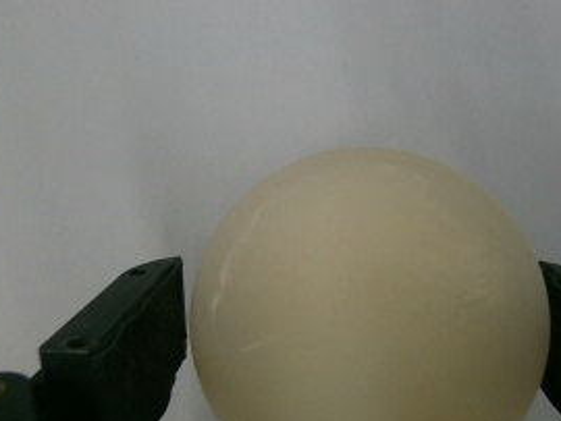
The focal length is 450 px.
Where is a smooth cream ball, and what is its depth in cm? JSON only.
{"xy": [368, 314], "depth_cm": 7.5}
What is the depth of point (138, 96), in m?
0.111
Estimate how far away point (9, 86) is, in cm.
11.2
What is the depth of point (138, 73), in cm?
11.1
